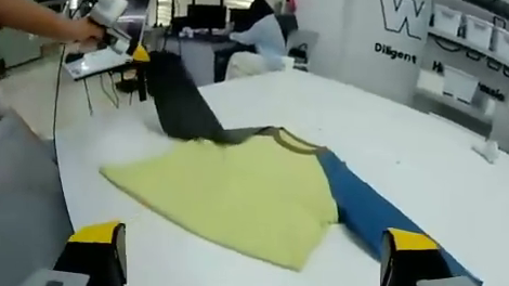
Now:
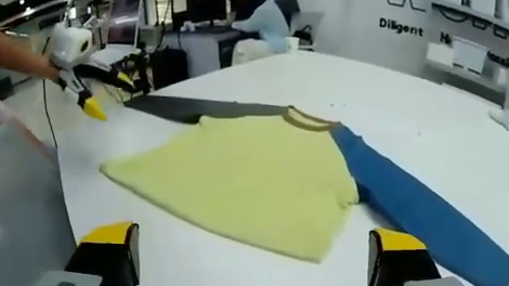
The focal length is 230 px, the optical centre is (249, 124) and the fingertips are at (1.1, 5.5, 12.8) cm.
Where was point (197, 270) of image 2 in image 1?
[188, 269]
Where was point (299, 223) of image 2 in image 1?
[283, 236]
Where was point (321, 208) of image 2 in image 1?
[303, 224]
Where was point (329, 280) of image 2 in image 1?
out of view
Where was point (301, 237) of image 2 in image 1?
[283, 248]
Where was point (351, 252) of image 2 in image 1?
[329, 265]
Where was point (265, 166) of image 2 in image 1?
[255, 183]
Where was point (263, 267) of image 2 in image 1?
[249, 271]
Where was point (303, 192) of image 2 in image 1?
[289, 209]
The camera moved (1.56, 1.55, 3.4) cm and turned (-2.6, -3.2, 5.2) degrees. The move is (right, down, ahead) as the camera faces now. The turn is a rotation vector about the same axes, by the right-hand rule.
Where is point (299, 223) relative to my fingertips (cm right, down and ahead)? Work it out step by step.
Match in image 1: (283, 236)
Lens distortion: too large to triangulate
Depth by eye ≈ 25.4 cm
Right of the camera ≈ 5.9 cm
Down from the camera ≈ 11.9 cm
Offset = (right, down, depth) − fingertips = (5.9, 11.9, 25.4) − (1.1, 5.5, 12.8) = (4.8, 6.4, 12.6) cm
Is that point where the fingertips would close? no
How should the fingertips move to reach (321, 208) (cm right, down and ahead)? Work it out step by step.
Match in image 1: (303, 224)
Lens distortion: too large to triangulate
Depth by eye ≈ 27.1 cm
Right of the camera ≈ 9.1 cm
Down from the camera ≈ 10.7 cm
Offset = (right, down, depth) − fingertips = (9.1, 10.7, 27.1) − (1.1, 5.5, 12.8) = (8.0, 5.2, 14.3) cm
Is that point where the fingertips would close? no
